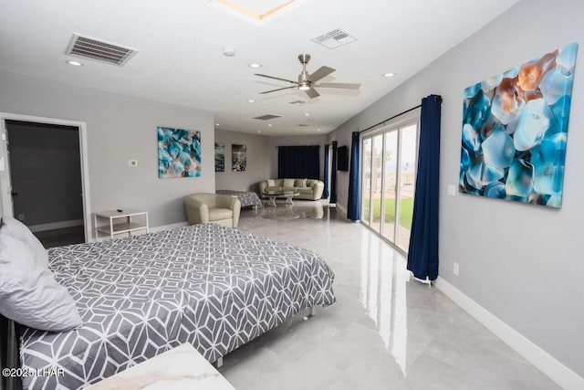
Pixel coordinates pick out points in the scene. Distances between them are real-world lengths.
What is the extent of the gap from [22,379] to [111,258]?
1239 mm

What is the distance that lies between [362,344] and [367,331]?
0.67ft

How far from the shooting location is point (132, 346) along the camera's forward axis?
1474 mm

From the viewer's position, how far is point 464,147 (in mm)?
2689

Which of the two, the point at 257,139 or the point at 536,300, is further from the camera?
the point at 257,139

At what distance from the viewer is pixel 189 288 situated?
5.99ft

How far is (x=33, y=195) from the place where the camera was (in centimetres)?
573

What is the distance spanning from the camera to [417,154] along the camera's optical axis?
3.73m

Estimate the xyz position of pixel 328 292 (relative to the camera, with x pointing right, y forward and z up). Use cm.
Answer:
(33, 256, -89)

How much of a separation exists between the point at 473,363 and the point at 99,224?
17.5 ft

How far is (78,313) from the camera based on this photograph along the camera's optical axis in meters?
1.43

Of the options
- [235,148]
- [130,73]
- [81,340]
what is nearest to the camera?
[81,340]

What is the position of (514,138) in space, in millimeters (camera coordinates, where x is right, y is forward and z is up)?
(1656, 2104, 422)

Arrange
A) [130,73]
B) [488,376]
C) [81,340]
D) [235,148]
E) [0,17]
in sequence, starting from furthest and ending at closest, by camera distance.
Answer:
[235,148] > [130,73] > [0,17] > [488,376] > [81,340]

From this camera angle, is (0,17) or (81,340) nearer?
(81,340)

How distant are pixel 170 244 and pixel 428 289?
2.80 m

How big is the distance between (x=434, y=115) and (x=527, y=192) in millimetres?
1360

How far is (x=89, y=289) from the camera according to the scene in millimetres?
1775

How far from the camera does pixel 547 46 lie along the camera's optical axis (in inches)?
74.7

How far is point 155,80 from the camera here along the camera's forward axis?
403 cm

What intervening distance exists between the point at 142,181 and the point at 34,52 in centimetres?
251

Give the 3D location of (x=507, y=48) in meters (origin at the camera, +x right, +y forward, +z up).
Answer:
(1.70, 2.22, 1.15)

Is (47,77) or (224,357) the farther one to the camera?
(47,77)
